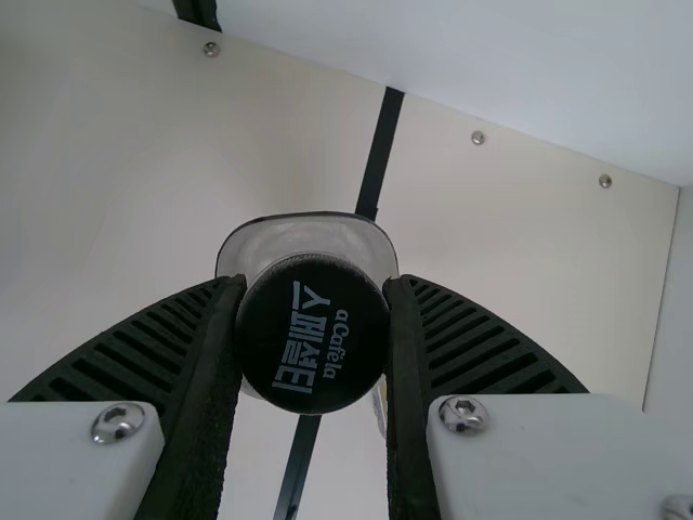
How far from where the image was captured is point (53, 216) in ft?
1.118

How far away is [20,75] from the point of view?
34.7cm

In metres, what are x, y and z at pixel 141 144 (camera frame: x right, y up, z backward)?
(-0.174, 0.097, -0.357)

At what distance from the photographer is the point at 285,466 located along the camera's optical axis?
35.0cm

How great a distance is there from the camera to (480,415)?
0.062 meters

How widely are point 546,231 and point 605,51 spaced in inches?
6.60

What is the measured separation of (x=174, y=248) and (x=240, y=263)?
9.73 inches

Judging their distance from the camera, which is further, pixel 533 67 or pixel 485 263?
pixel 485 263

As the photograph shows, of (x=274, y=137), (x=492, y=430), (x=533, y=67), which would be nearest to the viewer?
(x=492, y=430)

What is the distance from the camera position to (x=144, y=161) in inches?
14.01

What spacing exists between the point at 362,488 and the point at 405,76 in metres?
0.357

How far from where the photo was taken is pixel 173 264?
1.154ft

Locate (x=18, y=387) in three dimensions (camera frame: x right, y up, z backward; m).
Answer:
(-0.254, -0.099, -0.326)

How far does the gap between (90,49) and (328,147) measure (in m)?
0.218

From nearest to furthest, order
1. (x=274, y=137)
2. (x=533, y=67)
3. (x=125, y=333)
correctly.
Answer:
(x=125, y=333) < (x=533, y=67) < (x=274, y=137)

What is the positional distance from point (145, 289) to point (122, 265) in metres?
0.027

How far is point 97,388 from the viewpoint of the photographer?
74 millimetres

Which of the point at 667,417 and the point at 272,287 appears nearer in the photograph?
the point at 272,287

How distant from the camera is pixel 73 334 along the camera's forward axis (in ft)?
1.098

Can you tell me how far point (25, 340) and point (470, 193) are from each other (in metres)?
0.394

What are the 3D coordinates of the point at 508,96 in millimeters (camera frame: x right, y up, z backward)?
(139, 140, -365)

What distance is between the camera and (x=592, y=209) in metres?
0.419
